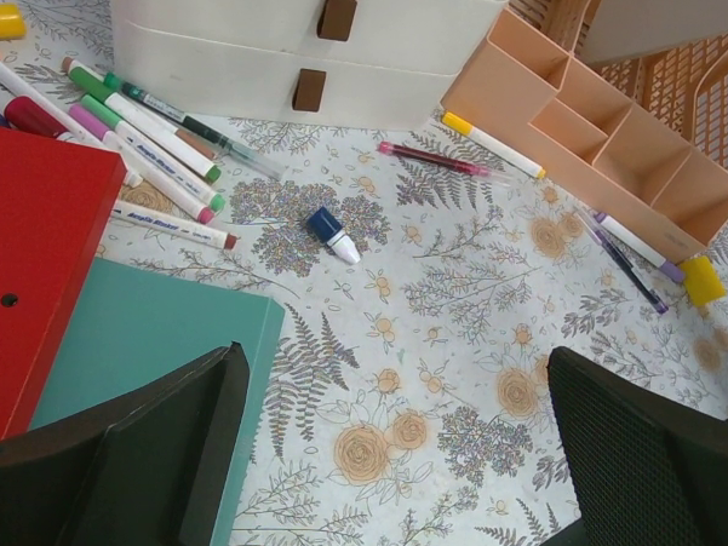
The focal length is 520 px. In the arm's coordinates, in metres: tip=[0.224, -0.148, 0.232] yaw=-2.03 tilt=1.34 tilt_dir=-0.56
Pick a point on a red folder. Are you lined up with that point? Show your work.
Red folder: pixel (1, 195)
Spot straight below the gripper: (257, 454)
Offset right in the picture ~ -0.170 m
Offset up in the picture ~ 0.132 m
Picture right, in the arm's axes = (cos(yaw), sin(yaw)) = (cos(-2.03), sin(-2.03)) = (-0.443, -0.896)
Picture up, in the arm's axes = (-sin(yaw), cos(yaw)) = (0.896, -0.443)
Move = offset right * picture right + offset up * picture up = -0.170 * (-0.443, -0.896) + 0.132 * (0.896, -0.443) = (0.194, 0.094) m
New position = tip + move = (0.224, -0.148) + (0.194, 0.094) = (0.418, -0.054) m
Length of the move = sqrt(0.194**2 + 0.094**2) = 0.216 m
Lined up (within 0.02 m)? 0.216 >= 0.02, so no
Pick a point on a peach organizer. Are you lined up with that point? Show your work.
Peach organizer: pixel (529, 93)
Spot straight below the gripper: (257, 454)
Offset right in the picture ~ 0.201 m
Offset up in the picture ~ 0.329 m
Picture right, in the arm's axes = (cos(yaw), sin(yaw)) = (cos(-2.03), sin(-2.03)) = (-0.443, -0.896)
Picture up, in the arm's axes = (-sin(yaw), cos(yaw)) = (0.896, -0.443)
Move = offset right * picture right + offset up * picture up = 0.201 * (-0.443, -0.896) + 0.329 * (0.896, -0.443) = (0.206, -0.326) m
New position = tip + move = (0.224, -0.148) + (0.206, -0.326) = (0.430, -0.474) m
Length of the move = sqrt(0.206**2 + (-0.326)**2) = 0.386 m
Lined up (within 0.02 m)? 0.386 >= 0.02, so no
